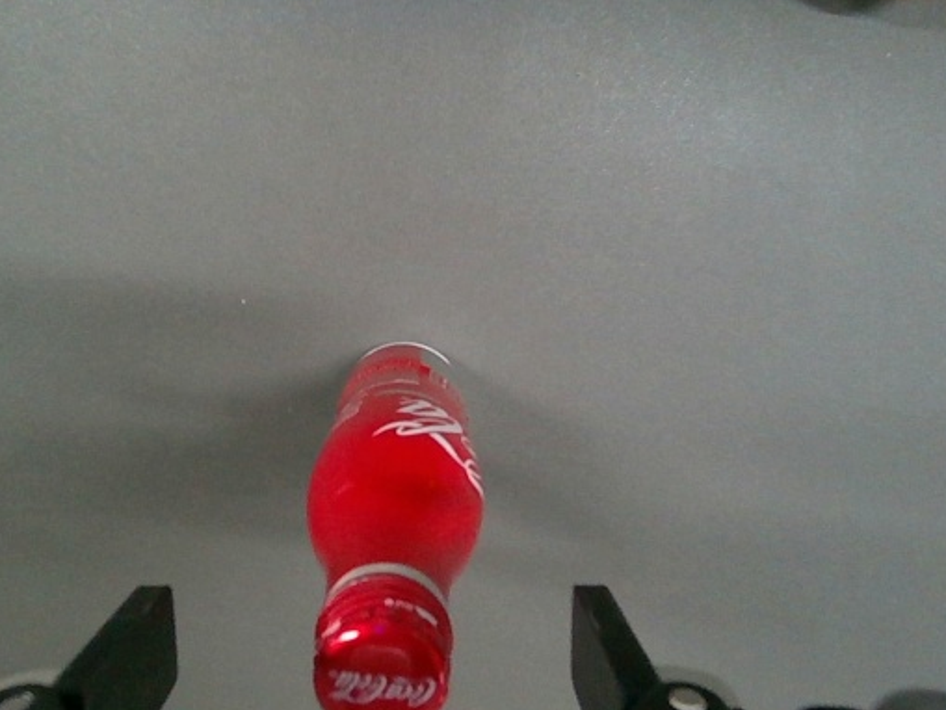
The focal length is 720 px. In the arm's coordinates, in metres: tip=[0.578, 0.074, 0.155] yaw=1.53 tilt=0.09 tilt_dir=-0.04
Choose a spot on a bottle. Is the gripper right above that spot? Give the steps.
Bottle: at (394, 502)
Where the gripper would land: (365, 601)
Gap right in the picture ≈ 0.007 m
Gap up in the picture ≈ 0.016 m
Picture right, in the arm's axes = (cos(yaw), sin(yaw)) = (cos(1.53), sin(1.53)) = (0.041, 0.999)
Picture up, in the arm's axes = (-sin(yaw), cos(yaw)) = (-0.999, 0.041)
Move = gap right * picture right + gap up * picture up = 0.007 * (0.041, 0.999) + 0.016 * (-0.999, 0.041) = (-0.016, 0.008) m
New position = tip + move = (0.578, 0.074) + (-0.016, 0.008) = (0.562, 0.082) m
Length of the move = sqrt((-0.016)^2 + 0.008^2) = 0.018 m
Lined up (within 0.02 m)? 0.018 < 0.02, so yes
